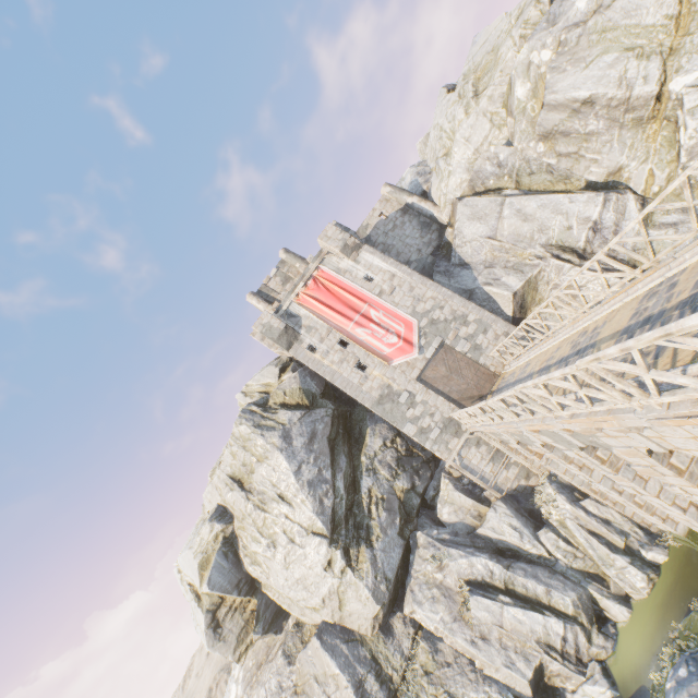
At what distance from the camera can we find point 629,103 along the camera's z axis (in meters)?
16.4

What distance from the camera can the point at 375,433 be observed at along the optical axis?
73.0 ft

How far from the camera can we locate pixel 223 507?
2523 centimetres

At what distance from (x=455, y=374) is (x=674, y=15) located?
18.2 m

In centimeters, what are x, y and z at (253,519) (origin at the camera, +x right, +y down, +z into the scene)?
(-604, 1080, 2208)

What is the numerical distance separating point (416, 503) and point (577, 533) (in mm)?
8023

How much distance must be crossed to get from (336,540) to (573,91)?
2663 centimetres

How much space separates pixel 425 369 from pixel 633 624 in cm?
1391

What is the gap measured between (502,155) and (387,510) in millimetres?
23564

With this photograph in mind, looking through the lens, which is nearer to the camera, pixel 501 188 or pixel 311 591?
pixel 311 591

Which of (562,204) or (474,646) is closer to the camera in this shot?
(474,646)

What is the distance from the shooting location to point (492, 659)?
15094 millimetres

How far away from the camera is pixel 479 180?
24125 millimetres

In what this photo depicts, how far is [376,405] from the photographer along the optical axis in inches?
835

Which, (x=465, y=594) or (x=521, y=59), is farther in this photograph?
(x=521, y=59)

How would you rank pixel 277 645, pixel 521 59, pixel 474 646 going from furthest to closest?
pixel 277 645
pixel 521 59
pixel 474 646

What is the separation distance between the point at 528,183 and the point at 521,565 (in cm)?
2146

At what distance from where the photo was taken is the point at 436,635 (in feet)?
56.3

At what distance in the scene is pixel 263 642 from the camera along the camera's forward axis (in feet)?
74.9

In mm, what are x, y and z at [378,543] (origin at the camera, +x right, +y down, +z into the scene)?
(1638, 10633, 19062)

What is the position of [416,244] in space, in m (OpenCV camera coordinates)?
(5.11, -7.93, 26.58)

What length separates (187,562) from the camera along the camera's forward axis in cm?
2520

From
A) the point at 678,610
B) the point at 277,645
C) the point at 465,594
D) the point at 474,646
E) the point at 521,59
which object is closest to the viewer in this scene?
the point at 678,610
